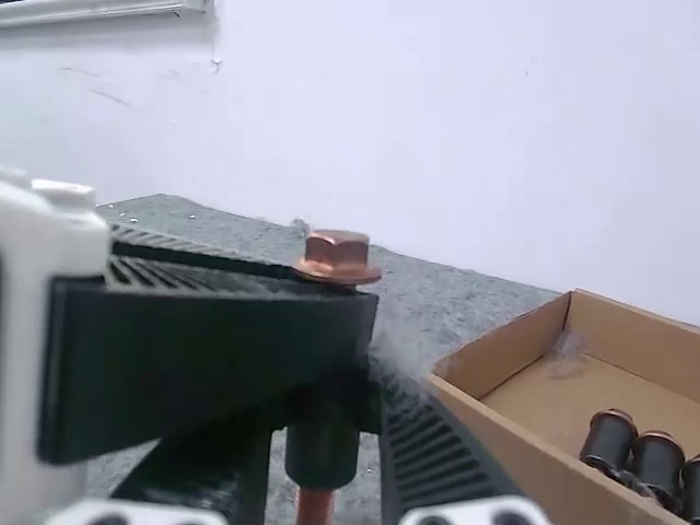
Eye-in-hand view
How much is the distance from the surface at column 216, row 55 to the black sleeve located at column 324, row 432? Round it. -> about 22 in
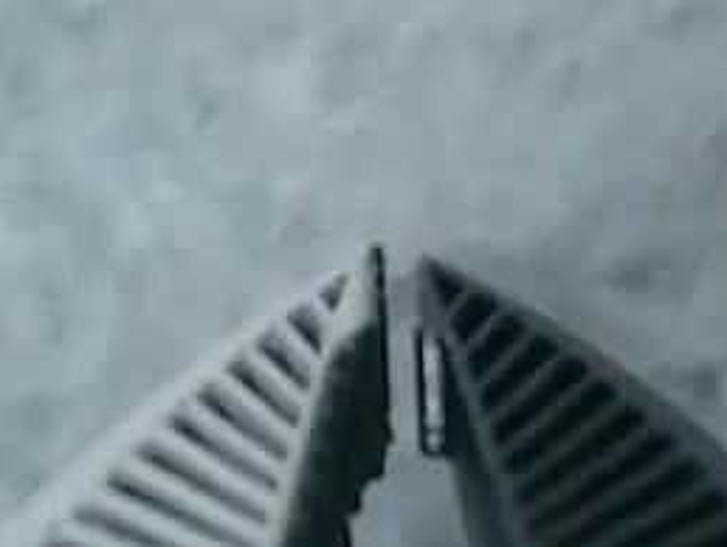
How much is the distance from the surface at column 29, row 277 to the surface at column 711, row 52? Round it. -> about 5 in
